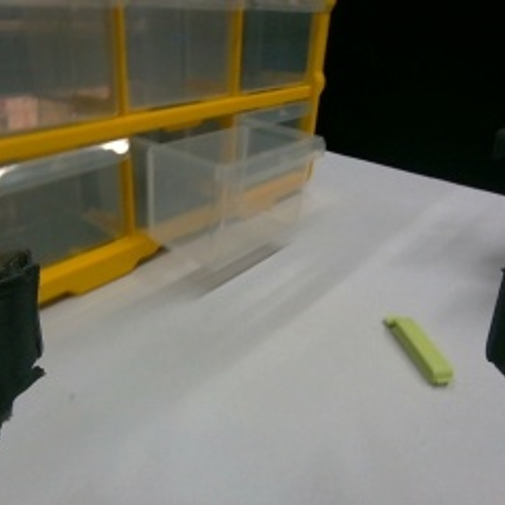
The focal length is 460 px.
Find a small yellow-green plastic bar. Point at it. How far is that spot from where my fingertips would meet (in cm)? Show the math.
Where the fingertips would meet: pixel (259, 283), depth ≈ 11.4 cm
Small yellow-green plastic bar: pixel (436, 369), depth ≈ 27.2 cm
Forward = object depth - fingertip depth = 27.2 - 11.4 = 15.8 cm
Right of the fingertips ≈ 11.9 cm
Down from the fingertips ≈ 6.2 cm
Straight-line distance = √(forward² + right² + down²) = √(15.8² + 11.9² + 6.2²) = 20.7 cm
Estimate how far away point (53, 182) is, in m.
0.30
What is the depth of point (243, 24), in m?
0.38
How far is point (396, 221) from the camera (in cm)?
47.4
